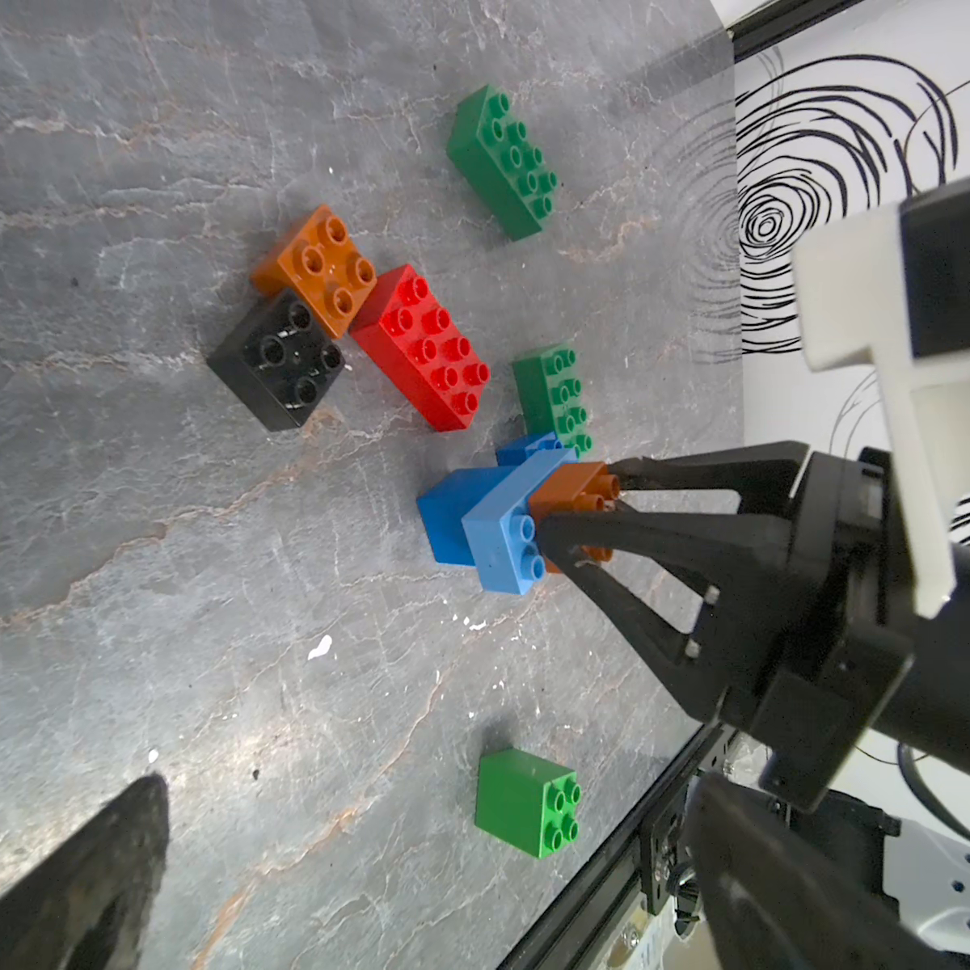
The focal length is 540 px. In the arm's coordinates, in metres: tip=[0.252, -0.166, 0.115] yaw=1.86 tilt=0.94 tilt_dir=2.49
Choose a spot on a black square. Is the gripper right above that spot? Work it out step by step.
Black square: pixel (276, 361)
Spot straight below the gripper: (167, 673)
Error right in the image ≈ 0.024 m
Error up in the image ≈ 0.092 m
Image right, in the arm's axes = (cos(yaw), sin(yaw)) = (cos(1.86), sin(1.86)) = (-0.285, 0.958)
Image up, in the arm's axes = (-sin(yaw), cos(yaw)) = (-0.958, -0.285)
Move = error right × image right + error up × image up = 0.024 × (-0.285, 0.958) + 0.092 × (-0.958, -0.285) = (-0.095, -0.003) m
Goal = tip + move = (0.252, -0.166) + (-0.095, -0.003) = (0.157, -0.169) m
Distance to move = √((-0.095)² + (-0.003)²) = 0.095 m
Lined up (within 0.02 m)? 0.095 ≥ 0.02, so no
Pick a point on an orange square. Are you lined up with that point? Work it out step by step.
Orange square: pixel (313, 264)
Spot straight below the gripper: (167, 673)
Error right in the image ≈ 0.038 m
Error up in the image ≈ 0.125 m
Image right, in the arm's axes = (cos(yaw), sin(yaw)) = (cos(1.86), sin(1.86)) = (-0.285, 0.958)
Image up, in the arm's axes = (-sin(yaw), cos(yaw)) = (-0.958, -0.285)
Move = error right × image right + error up × image up = 0.038 × (-0.285, 0.958) + 0.125 × (-0.958, -0.285) = (-0.131, 0.001) m
Goal = tip + move = (0.252, -0.166) + (-0.131, 0.001) = (0.121, -0.165) m
Distance to move = √((-0.131)² + 0.001²) = 0.131 m
Lined up (within 0.02 m)? 0.131 ≥ 0.02, so no
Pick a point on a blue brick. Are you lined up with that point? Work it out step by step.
Blue brick: pixel (496, 527)
Spot straight below the gripper: (167, 673)
Error right in the image ≈ 0.099 m
Error up in the image ≈ 0.041 m
Image right, in the arm's axes = (cos(yaw), sin(yaw)) = (cos(1.86), sin(1.86)) = (-0.285, 0.958)
Image up, in the arm's axes = (-sin(yaw), cos(yaw)) = (-0.958, -0.285)
Move = error right × image right + error up × image up = 0.099 × (-0.285, 0.958) + 0.041 × (-0.958, -0.285) = (-0.067, 0.083) m
Goal = tip + move = (0.252, -0.166) + (-0.067, 0.083) = (0.185, -0.083) m
Distance to move = √((-0.067)² + 0.083²) = 0.107 m
Lined up (within 0.02 m)? 0.107 ≥ 0.02, so no
